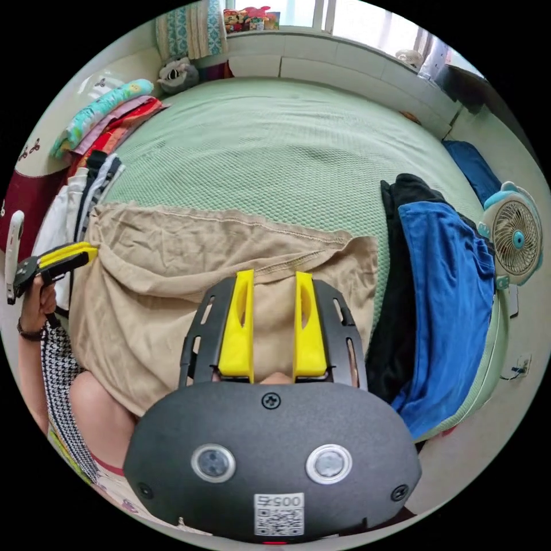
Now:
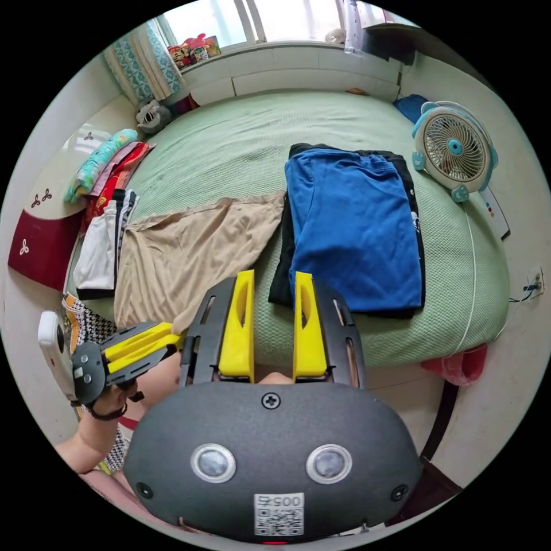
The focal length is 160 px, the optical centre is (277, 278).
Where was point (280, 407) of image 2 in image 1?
on the gripper
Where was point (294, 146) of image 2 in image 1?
[408, 176]
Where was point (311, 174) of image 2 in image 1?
[455, 261]
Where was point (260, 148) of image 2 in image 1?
[328, 146]
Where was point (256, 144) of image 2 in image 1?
[321, 138]
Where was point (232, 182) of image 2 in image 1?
[283, 187]
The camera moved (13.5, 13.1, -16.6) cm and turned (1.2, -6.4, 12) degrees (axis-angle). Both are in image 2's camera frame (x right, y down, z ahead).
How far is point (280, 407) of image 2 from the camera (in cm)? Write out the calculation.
In image 1: it moves with the camera, so can't triangulate
Depth ≈ 4.3 cm
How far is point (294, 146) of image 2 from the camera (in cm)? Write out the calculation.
In image 1: (408, 176)
Lens distortion: too large to triangulate
Depth ≈ 31.0 cm
